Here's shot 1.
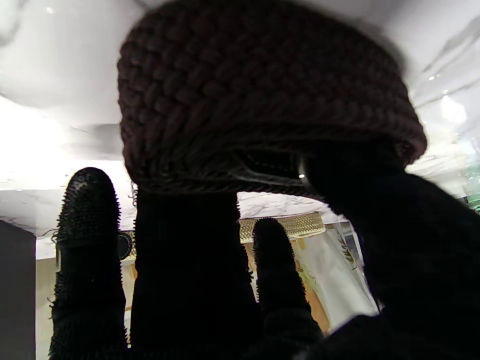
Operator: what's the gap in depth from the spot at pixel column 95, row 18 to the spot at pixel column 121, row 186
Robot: 10 centimeters
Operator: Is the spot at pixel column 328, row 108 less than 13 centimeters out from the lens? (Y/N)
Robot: Y
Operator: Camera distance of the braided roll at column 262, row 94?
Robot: 6 centimeters
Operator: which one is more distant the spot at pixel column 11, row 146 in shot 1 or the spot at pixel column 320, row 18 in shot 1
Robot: the spot at pixel column 11, row 146 in shot 1
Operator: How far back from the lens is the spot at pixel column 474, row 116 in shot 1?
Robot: 17 centimeters
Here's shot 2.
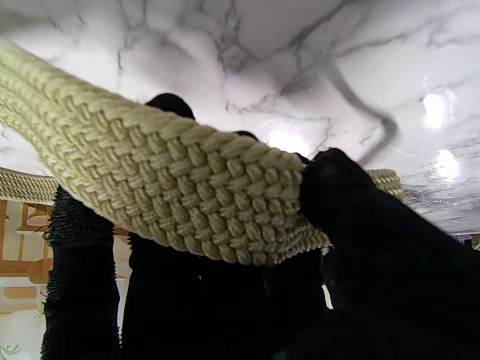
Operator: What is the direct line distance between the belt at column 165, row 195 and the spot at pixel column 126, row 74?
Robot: 10 centimeters
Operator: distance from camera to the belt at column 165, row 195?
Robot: 8 centimeters
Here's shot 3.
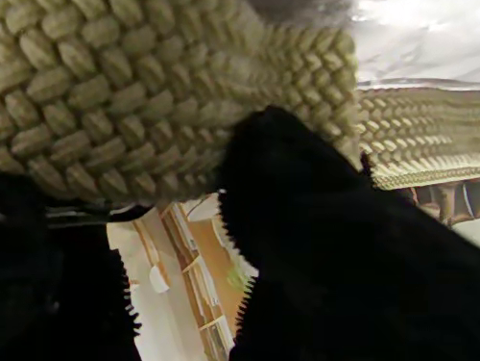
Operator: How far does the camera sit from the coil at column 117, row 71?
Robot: 7 centimeters
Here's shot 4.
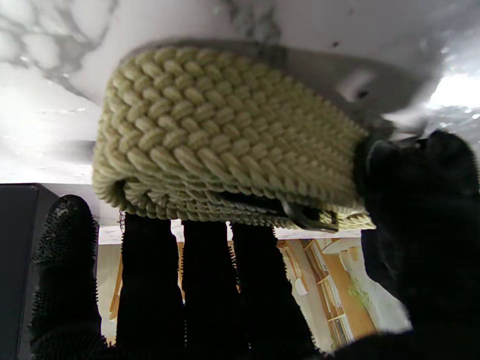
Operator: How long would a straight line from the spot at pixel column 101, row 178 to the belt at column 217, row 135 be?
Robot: 3 centimeters
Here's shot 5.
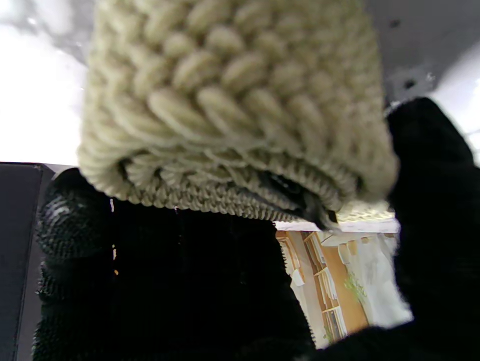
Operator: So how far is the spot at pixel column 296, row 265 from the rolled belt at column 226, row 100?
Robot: 89 centimeters
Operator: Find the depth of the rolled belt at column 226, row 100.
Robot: 4 centimeters
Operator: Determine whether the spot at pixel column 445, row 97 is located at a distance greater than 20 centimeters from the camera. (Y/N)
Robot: N
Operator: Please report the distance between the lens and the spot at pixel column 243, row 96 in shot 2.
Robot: 17 centimeters
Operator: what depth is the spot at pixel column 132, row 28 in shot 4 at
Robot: 6 centimeters
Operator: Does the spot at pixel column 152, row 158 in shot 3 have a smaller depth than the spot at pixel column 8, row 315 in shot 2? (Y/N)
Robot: Y
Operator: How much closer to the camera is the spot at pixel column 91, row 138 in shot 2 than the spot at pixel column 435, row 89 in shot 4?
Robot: 2 centimeters
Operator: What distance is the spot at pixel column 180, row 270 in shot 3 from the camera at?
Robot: 102 centimeters
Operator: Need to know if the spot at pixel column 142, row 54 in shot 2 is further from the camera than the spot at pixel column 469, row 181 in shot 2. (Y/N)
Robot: N
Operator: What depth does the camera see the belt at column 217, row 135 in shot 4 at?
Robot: 5 centimeters
